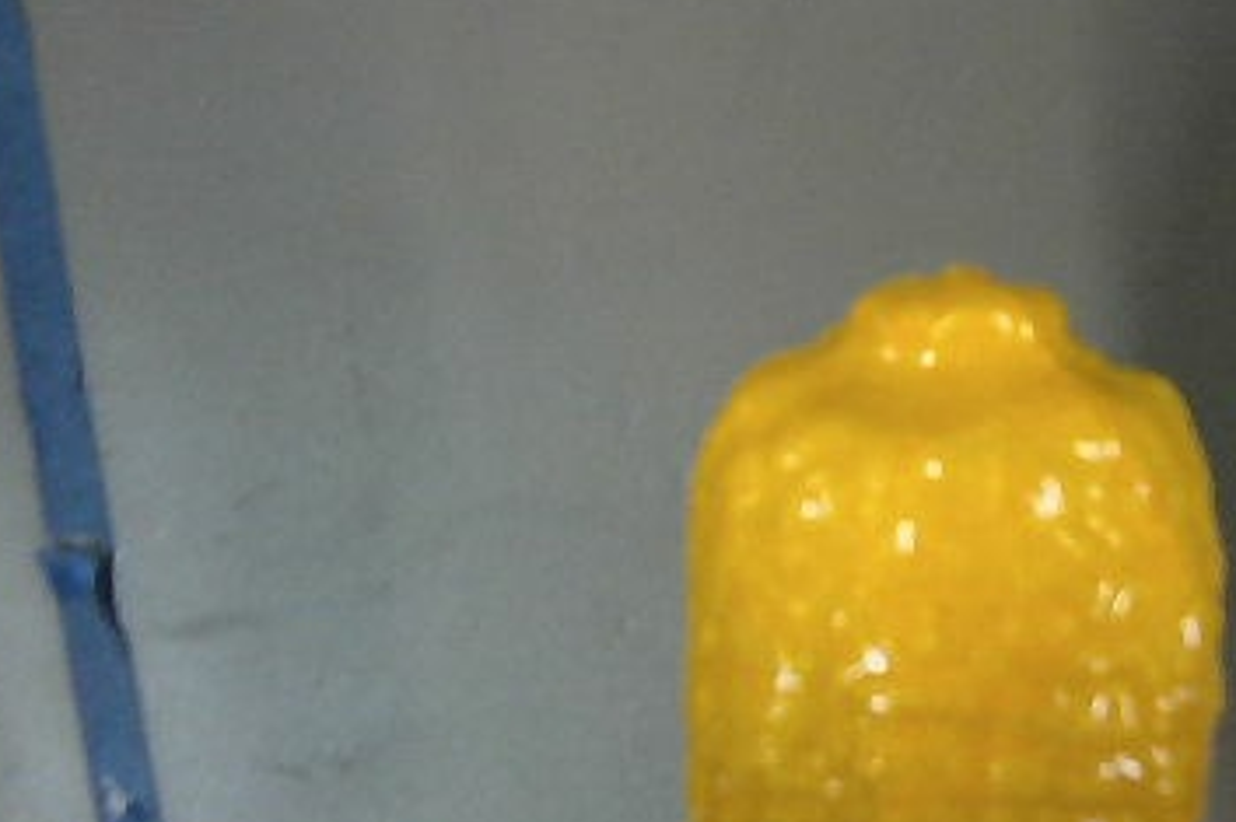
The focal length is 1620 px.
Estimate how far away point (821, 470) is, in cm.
12.6
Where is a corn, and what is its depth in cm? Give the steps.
Pixel: (954, 561)
Endpoints: (691, 739), (1209, 739)
Apparent span = 1209 − 691 = 518 px
Physical span ≈ 4.1 cm
Depth = focal length × physical span / apparent span = 1620 × 4.1 / 518 = 12.8 cm
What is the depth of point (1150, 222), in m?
0.233
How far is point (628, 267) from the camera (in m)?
0.236
